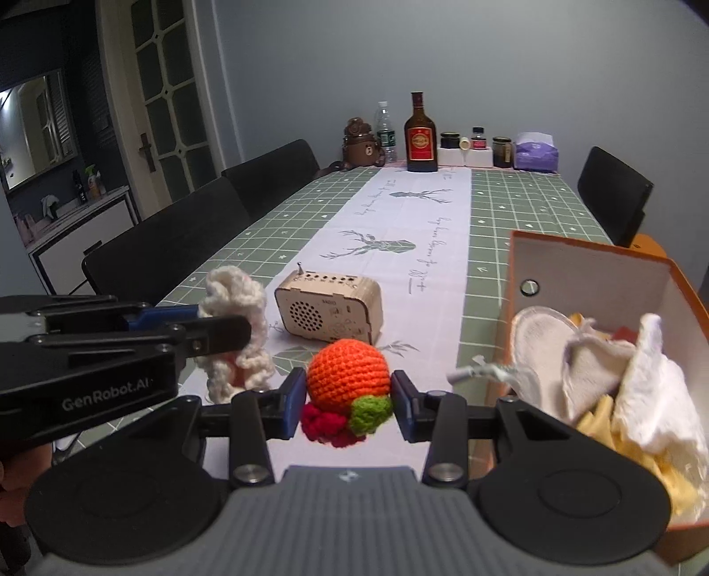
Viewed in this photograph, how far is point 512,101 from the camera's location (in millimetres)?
859

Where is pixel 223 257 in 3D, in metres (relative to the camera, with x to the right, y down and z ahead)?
(-0.256, -0.085, 0.632)

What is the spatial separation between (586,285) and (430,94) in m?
0.926

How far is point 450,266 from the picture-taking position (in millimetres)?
495

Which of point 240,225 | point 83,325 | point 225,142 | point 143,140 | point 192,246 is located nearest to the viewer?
point 83,325

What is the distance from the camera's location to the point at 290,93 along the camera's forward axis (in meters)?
1.081

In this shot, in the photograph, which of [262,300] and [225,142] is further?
[225,142]

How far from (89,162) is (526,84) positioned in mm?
2509

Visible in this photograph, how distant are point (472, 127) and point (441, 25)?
1.261 ft

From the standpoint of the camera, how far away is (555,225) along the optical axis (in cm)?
56.9

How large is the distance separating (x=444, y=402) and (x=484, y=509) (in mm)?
50

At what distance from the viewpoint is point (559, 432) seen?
6.7 cm

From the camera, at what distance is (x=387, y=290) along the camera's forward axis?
18.25 inches

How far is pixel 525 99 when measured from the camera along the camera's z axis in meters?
0.835

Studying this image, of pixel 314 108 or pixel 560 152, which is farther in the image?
pixel 314 108

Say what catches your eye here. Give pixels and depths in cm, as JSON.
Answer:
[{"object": "orange crochet ball", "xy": [348, 370], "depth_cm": 13.4}, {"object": "small wooden radio", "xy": [330, 310], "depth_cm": 35.3}, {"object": "glazed door", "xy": [164, 84], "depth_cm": 129.0}, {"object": "sideboard", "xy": [84, 231], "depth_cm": 139.5}]

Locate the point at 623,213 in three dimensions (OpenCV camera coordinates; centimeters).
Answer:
(58.2, -18.3, 51.2)

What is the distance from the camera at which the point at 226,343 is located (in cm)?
15.9
